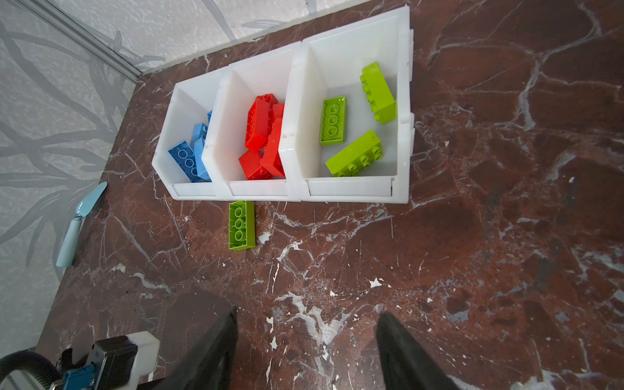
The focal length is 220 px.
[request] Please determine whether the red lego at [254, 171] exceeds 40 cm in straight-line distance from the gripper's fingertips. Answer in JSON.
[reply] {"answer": false}
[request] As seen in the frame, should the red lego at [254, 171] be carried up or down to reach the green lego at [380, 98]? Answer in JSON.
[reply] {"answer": "up"}
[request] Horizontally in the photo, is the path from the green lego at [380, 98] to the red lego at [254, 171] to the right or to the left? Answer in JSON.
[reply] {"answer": "left"}
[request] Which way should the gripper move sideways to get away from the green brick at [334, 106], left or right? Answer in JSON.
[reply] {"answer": "left"}
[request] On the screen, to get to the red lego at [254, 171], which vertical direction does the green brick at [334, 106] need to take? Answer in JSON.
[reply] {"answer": "down"}
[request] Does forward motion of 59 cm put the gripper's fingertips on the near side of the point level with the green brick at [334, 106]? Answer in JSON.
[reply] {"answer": false}
